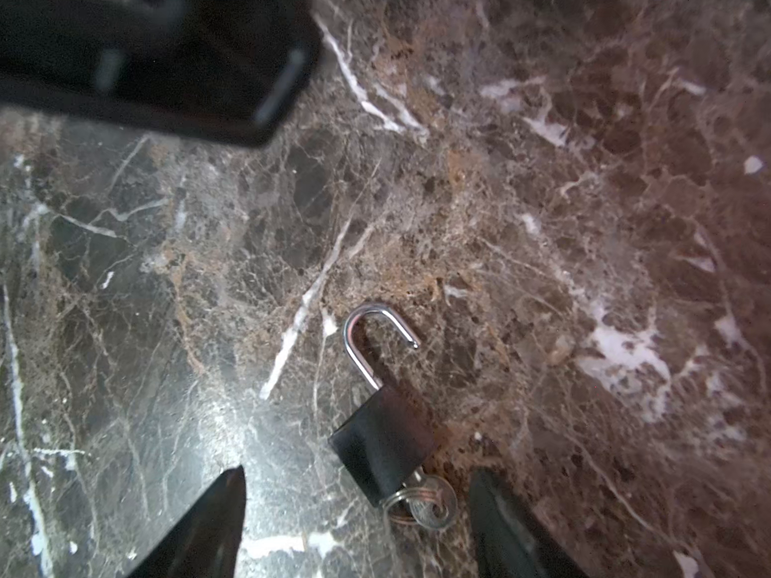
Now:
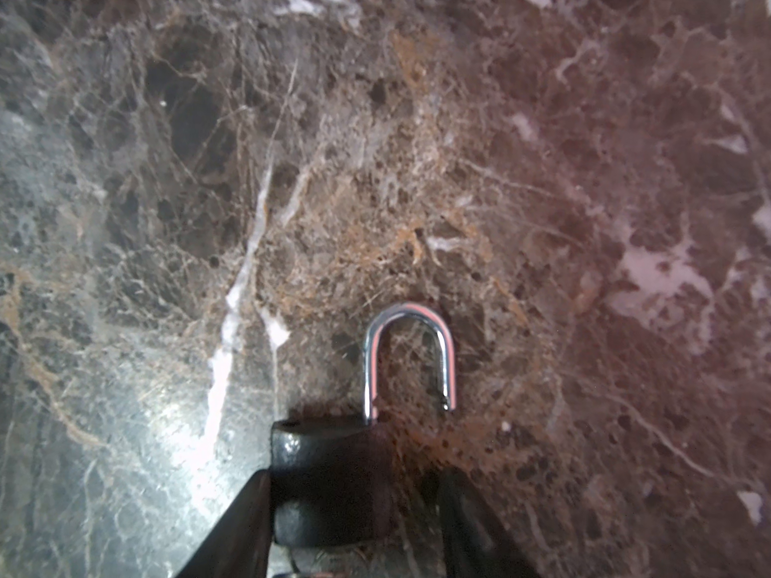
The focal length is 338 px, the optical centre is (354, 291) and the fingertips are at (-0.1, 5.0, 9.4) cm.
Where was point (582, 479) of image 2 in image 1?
[533, 496]
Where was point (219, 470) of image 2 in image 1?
[270, 408]
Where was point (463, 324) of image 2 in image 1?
[459, 351]
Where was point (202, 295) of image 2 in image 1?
[288, 291]
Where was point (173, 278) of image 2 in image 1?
[273, 276]
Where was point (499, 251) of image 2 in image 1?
[495, 305]
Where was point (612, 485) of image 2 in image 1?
[558, 509]
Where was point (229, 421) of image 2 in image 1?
[284, 377]
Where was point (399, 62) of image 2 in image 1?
[448, 168]
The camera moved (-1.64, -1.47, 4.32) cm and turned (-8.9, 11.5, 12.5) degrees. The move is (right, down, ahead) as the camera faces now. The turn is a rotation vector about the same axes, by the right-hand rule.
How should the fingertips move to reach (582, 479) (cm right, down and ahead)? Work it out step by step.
In image 1: (533, 496)
Lens distortion: small
Corrected for the turn = (533, 496) rotated by (8.9, -11.5, -12.5) degrees = (473, 387)
Disparity in x = 473 − 582 = -109 px
Pixels from centre = 473 − 354 = 119 px
Depth = (focal length × move right − pixels from centre × move ahead) / disparity = (338 × (-1.64) − 119 × 4.32) / (-109) = (-554.32 − 514.08) / (-109) = -1068.4 / (-109) = 9.8 cm
Right of the camera ≈ 6.6 cm
Down from the camera ≈ 5.1 cm
From the fingertips = (right, down, depth) − fingertips = (6.6, 5.1, 9.8) − (-0.1, 5.0, 9.4) = (6.7, 0.1, 0.4) cm
Between the fingers? no
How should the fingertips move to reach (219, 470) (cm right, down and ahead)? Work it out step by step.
In image 1: (270, 408)
Lens distortion: small
Corrected for the turn = (270, 408) rotated by (8.9, -11.5, -12.5) degrees = (222, 380)
Disparity in y = 380 − 470 = -90 px
Pixels from centre = 380 − 291 = 89 px
Depth = (focal length × move down − pixels from centre × move ahead) / disparity = (338 × (-1.47) − 89 × 4.32) / (-90) = (-496.86 − 384.48) / (-90) = -881.34 / (-90) = 9.8 cm
Right of the camera ≈ -3.9 cm
Down from the camera ≈ 4.8 cm
From the fingertips = (right, down, depth) − fingertips = (-3.9, 4.8, 9.8) − (-0.1, 5.0, 9.4) = (-3.8, -0.2, 0.4) cm
Between the fingers? maybe
